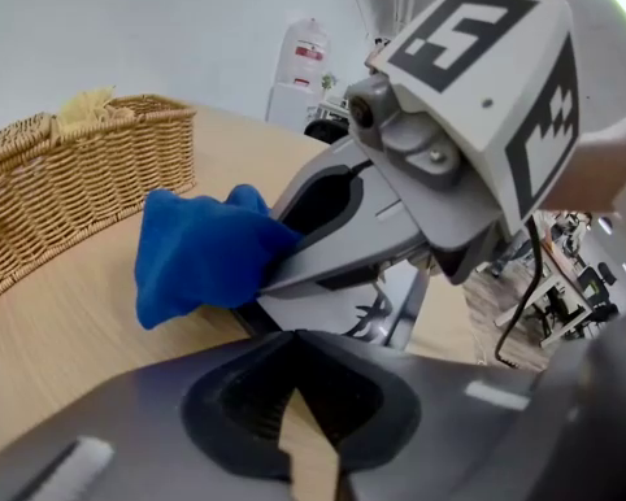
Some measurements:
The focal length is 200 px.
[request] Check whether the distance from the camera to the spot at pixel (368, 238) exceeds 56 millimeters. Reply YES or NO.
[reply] YES
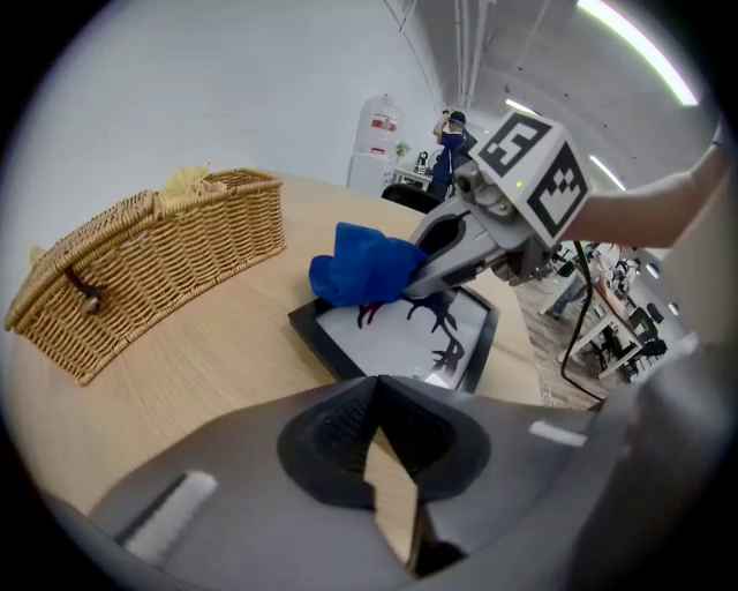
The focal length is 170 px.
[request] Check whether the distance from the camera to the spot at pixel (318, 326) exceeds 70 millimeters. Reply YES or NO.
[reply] YES
